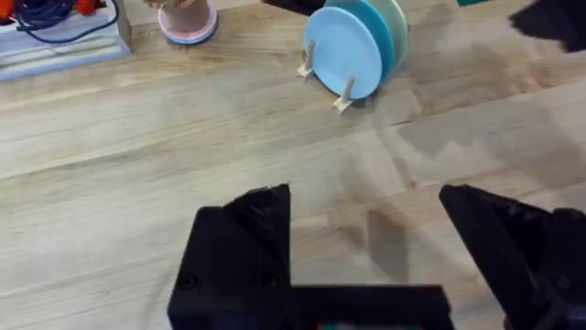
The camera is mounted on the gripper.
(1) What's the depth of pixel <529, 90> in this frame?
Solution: Pixel <529, 90> sits about 0.470 m away.
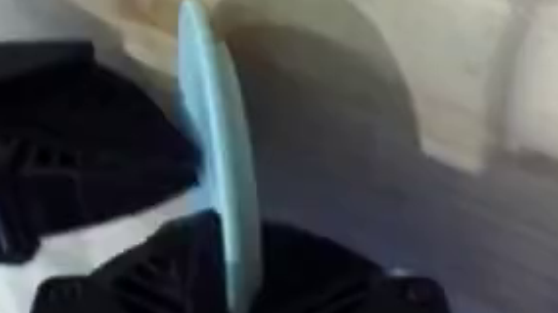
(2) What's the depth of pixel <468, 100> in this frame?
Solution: Pixel <468, 100> sits about 0.187 m away.
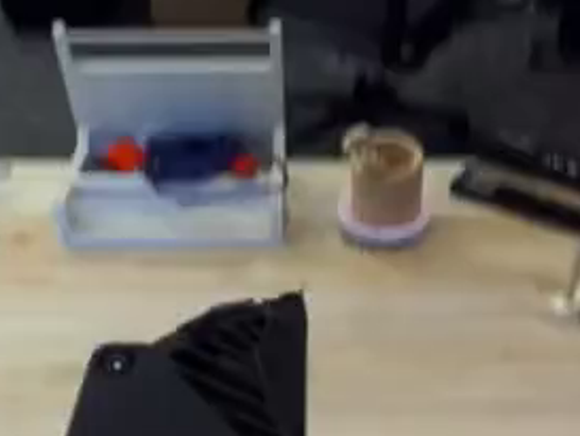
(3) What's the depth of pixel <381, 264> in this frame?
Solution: Pixel <381, 264> sits about 0.617 m away.
